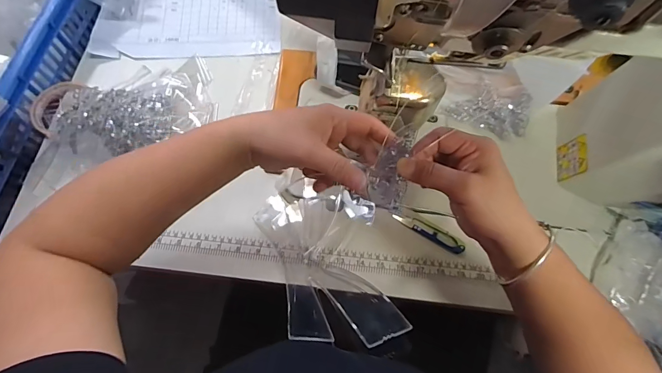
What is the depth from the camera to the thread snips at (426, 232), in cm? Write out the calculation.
Edge pixels: (395, 214), (463, 252)
Real size across the view: about 10.3 cm
Apparent size = sqrt((463 - 395)^2 + (252 - 214)^2) = 78 px
Focal length: about 360 px
Distance from the camera = focal length * real size / apparent size = 360 * 10.3 / 78 = 47.5 cm
